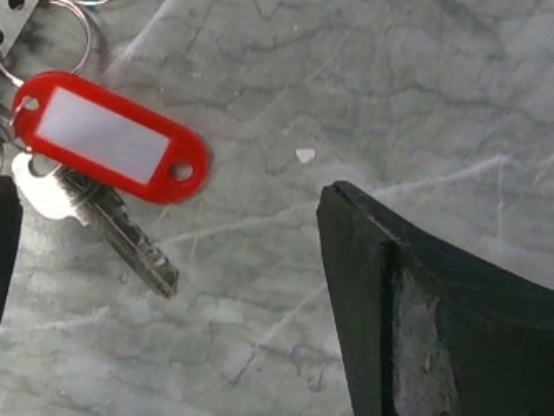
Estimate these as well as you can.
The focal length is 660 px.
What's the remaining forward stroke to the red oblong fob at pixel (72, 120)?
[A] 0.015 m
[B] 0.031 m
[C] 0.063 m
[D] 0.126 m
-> A
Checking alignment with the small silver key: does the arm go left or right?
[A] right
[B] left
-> B
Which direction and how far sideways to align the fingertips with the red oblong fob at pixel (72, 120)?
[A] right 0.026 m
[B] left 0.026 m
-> B
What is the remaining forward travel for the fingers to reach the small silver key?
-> 0.008 m.
